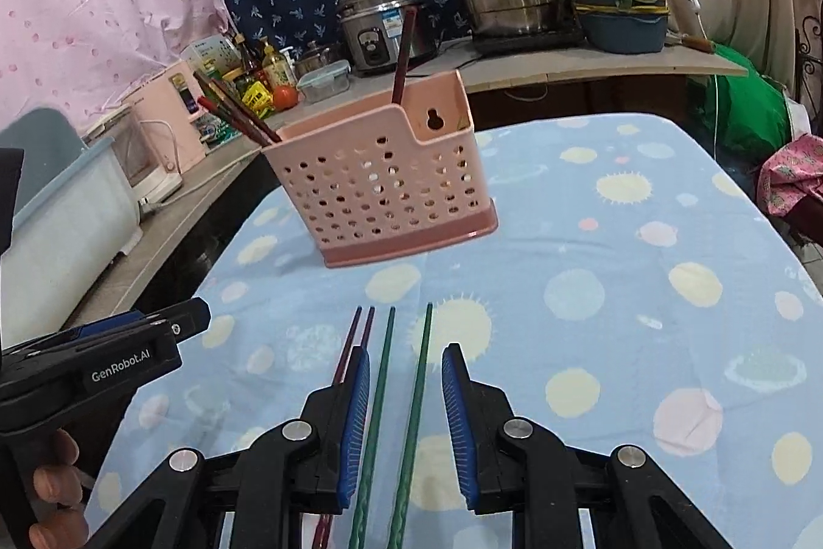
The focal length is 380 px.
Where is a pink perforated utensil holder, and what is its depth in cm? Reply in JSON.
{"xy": [383, 179], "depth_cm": 31.8}
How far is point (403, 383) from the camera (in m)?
0.257
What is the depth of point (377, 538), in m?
0.176
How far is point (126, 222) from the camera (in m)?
0.466
